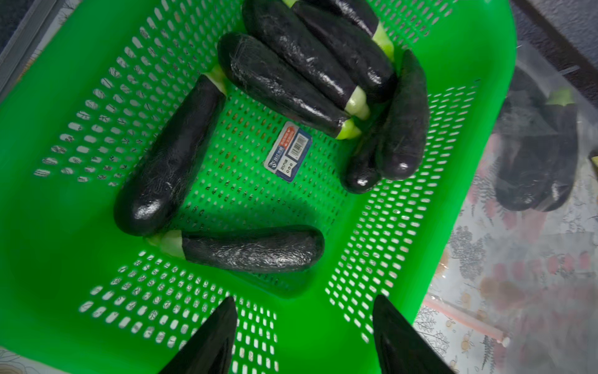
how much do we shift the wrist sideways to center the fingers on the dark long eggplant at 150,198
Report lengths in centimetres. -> left: 11.5 cm
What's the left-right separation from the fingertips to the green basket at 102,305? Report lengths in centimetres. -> left: 12.3 cm
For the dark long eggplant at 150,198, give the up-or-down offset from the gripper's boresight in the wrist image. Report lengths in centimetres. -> up: 0.8 cm
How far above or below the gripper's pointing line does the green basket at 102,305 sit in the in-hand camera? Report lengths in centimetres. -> down: 3.2 cm
